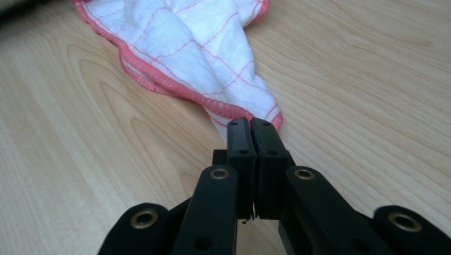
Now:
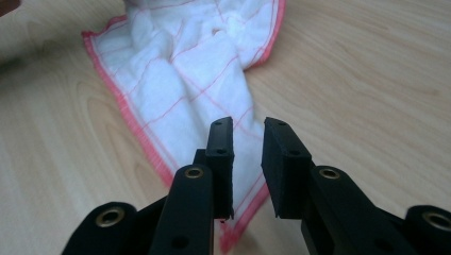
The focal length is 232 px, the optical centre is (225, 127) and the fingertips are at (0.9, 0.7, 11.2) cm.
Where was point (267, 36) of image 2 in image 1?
out of view
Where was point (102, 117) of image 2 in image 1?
[95, 76]
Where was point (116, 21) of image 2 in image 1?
out of view
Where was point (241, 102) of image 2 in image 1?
[242, 56]
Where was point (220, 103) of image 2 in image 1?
[221, 56]
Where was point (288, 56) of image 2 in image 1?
[283, 15]
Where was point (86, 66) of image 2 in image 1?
[76, 30]
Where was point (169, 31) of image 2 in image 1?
out of view
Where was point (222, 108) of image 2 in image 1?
[223, 61]
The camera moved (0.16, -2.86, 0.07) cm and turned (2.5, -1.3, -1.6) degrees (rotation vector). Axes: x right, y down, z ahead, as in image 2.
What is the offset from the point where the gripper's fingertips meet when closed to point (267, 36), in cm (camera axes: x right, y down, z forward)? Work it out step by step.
Match in image 1: out of view, so can't triangulate
Depth by eye ≈ 21.6 cm
Right of the camera = (x − centre x) × depth ÷ focal length = (267 − 225) × 21.6 ÷ 232 = 3.9 cm
Down from the camera = (y − centre y) × depth ÷ focal length = (36 − 127) × 21.6 ÷ 232 = -8.5 cm
From the fingertips = (right, down, depth) − fingertips = (3.9, -8.5, 21.6) − (0.9, 0.7, 11.2) = (3.0, -9.2, 10.4) cm
Is that point where the fingertips would close? no
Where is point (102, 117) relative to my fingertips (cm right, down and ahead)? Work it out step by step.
Match in image 1: (95, 76)
Lens distortion: small
With the camera's turn undone = (95, 76) rotated by (-2.5, 1.3, 1.6) degrees = (104, 84)
Parallax in y = 84 − 117 = -33 px
Pixels from centre = 84 − 127 = -43 px
Depth = (focal length × move down − pixels from centre × move ahead) ÷ parallax = (232 × (-2.86) − (-43) × 0.07) ÷ (-33) = (-663.52 − (-3.01)) ÷ (-33) = -660.51 ÷ (-33) = 20.0 cm
Right of the camera = (x − centre x) × depth ÷ focal length = (102 − 225) × 20.0 ÷ 232 = -10.6 cm
Down from the camera = (y − centre y) × depth ÷ focal length = (117 − 127) × 20.0 ÷ 232 = -0.9 cm
From the fingertips = (right, down, depth) − fingertips = (-10.6, -0.9, 20.0) − (0.9, 0.7, 11.2) = (-11.5, -1.6, 8.8) cm
Is that point where the fingertips would close? no
